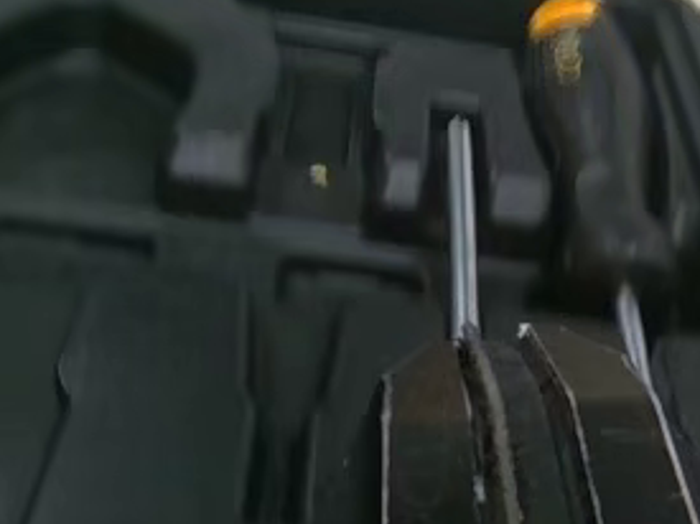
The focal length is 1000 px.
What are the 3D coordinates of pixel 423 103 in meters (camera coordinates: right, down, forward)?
(0.014, -0.030, 0.187)

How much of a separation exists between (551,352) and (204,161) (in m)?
0.096

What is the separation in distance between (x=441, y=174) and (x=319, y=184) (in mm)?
22

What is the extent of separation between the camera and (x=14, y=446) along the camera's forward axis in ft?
0.444

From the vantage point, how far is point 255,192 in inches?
6.84

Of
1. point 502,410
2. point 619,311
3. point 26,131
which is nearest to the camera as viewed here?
point 502,410

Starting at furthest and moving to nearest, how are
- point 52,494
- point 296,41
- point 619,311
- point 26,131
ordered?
point 296,41
point 26,131
point 619,311
point 52,494

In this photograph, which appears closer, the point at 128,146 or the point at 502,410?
the point at 502,410

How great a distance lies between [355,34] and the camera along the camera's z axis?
21.6cm

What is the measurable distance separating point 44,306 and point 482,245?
0.070 meters

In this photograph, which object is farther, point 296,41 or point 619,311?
point 296,41

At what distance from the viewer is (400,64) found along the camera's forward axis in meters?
0.195

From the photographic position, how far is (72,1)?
19.6 cm

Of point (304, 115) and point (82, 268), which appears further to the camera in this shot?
point (304, 115)

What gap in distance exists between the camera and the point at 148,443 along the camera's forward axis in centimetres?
12.6

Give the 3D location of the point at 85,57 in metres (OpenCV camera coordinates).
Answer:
(-0.050, -0.039, 0.197)

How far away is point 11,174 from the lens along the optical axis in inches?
6.85

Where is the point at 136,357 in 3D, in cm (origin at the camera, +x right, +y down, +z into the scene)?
(-2.8, 1.3, 13.6)

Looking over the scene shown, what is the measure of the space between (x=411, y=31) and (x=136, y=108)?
0.064 m

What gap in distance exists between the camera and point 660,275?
0.520ft

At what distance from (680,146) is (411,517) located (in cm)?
13.7

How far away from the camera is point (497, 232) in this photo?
17.0cm

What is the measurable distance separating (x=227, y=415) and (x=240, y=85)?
7.4 cm
